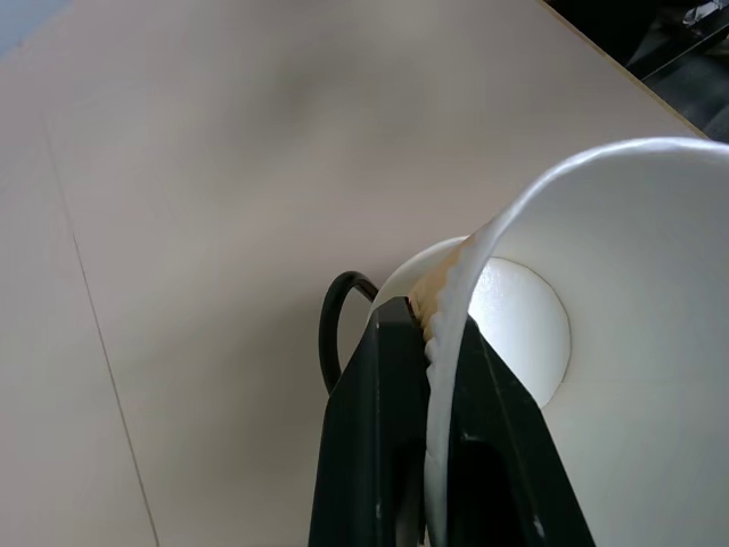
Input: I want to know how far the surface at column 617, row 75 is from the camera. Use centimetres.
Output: 27.8 cm
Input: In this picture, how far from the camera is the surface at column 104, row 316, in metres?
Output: 0.339 m
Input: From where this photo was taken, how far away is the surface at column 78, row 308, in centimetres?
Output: 34.9 cm
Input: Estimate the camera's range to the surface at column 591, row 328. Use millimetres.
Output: 131 mm
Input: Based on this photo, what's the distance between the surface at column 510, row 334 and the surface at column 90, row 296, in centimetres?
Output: 33.4 cm
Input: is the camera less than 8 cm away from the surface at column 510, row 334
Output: No
